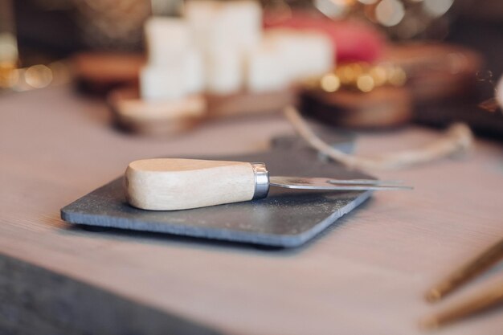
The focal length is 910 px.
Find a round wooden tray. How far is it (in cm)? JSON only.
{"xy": [360, 107], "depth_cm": 88.9}
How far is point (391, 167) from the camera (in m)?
0.797
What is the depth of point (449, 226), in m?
0.674
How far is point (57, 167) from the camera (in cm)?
79.2
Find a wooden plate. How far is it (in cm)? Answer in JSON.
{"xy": [155, 112], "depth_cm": 87.8}
